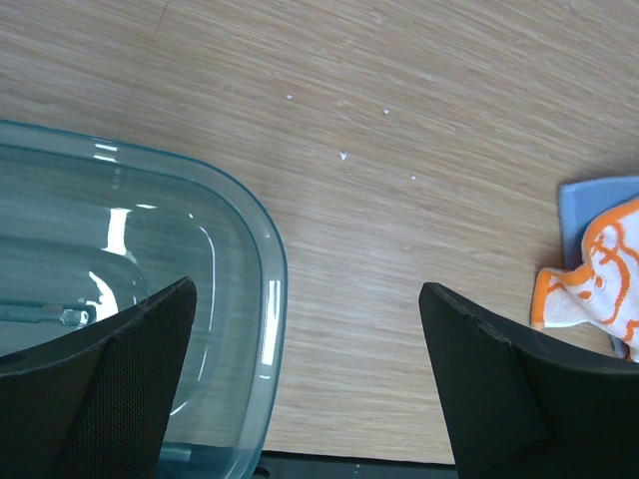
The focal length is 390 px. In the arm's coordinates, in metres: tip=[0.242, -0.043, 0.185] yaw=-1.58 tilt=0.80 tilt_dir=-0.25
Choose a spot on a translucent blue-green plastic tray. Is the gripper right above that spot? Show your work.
Translucent blue-green plastic tray: pixel (262, 250)
Going straight down, the gripper lands at: (274, 253)
Offset right in the image ≈ -0.007 m
Offset up in the image ≈ 0.002 m
Image right, in the arm's axes = (cos(yaw), sin(yaw)) = (cos(-1.58), sin(-1.58)) = (-0.009, -1.000)
Image up, in the arm's axes = (-sin(yaw), cos(yaw)) = (1.000, -0.009)
Move = offset right × image right + offset up × image up = -0.007 × (-0.009, -1.000) + 0.002 × (1.000, -0.009) = (0.002, 0.007) m
Target = tip + move = (0.242, -0.043) + (0.002, 0.007) = (0.244, -0.036) m
Length of the move = √(0.002² + 0.007²) = 0.007 m
Lined up (within 0.02 m)? 0.007 < 0.02, so yes
